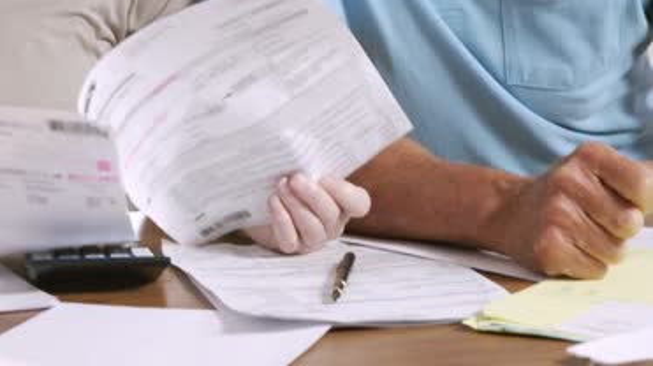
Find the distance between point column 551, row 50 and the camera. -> 6.3 feet.
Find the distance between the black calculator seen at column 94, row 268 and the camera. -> 4.8 feet.
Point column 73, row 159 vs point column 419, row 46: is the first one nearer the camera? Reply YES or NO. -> YES.
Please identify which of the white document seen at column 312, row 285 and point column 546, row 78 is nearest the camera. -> The white document seen at column 312, row 285.
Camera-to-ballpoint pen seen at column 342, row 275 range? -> 4.9 feet.
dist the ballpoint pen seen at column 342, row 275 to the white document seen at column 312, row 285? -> 0.1 feet.
